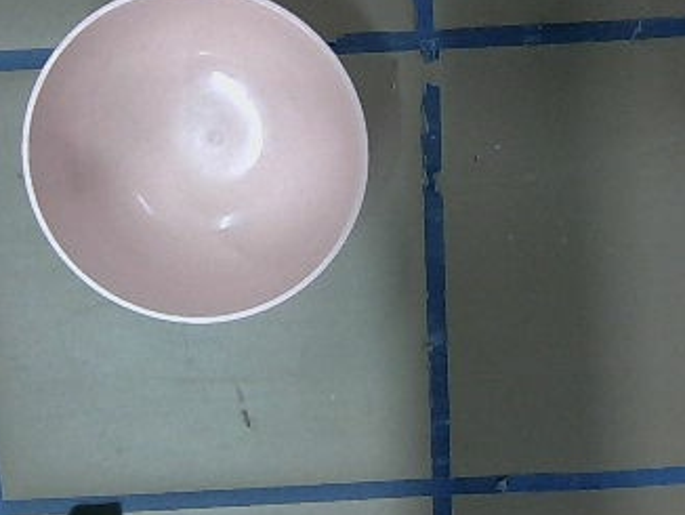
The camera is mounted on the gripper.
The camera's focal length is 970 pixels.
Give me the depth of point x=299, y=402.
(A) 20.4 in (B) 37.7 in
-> (A)
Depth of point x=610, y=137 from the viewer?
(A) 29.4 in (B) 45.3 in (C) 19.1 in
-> (C)
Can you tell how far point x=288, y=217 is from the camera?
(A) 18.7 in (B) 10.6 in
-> (A)
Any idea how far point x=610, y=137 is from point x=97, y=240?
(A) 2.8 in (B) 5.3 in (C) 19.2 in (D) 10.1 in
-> (D)
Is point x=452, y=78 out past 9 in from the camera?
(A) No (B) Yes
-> (B)
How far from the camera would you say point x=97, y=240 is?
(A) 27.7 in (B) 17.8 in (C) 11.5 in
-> (B)
